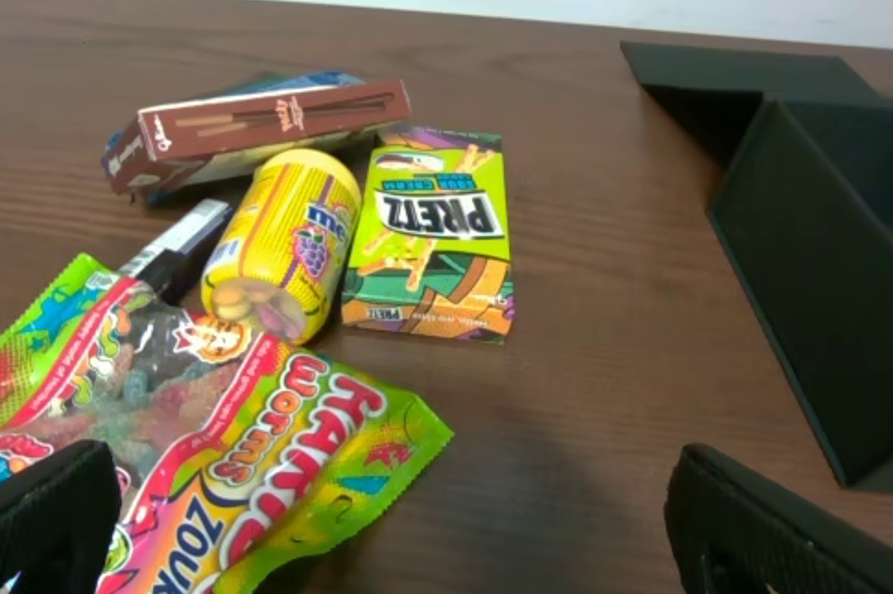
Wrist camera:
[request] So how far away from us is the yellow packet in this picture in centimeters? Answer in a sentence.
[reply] The depth is 25.2 cm.
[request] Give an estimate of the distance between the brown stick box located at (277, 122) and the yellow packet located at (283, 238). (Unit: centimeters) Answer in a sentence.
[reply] The distance is about 6.8 cm.
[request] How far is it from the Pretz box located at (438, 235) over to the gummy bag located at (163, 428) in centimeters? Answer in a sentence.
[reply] I'd say 15.3 cm.
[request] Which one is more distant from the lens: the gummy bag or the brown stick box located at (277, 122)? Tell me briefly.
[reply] the brown stick box
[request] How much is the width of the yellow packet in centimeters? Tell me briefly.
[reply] The yellow packet: about 5.2 cm.
